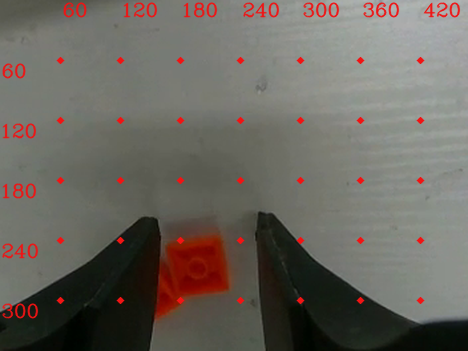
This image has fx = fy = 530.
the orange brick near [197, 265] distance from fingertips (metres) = 0.013
